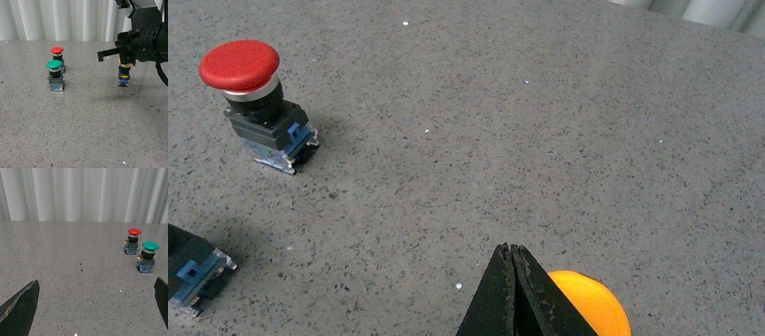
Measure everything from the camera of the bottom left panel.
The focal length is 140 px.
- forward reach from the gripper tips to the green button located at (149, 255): 20.7 centimeters
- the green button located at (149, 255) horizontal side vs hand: right
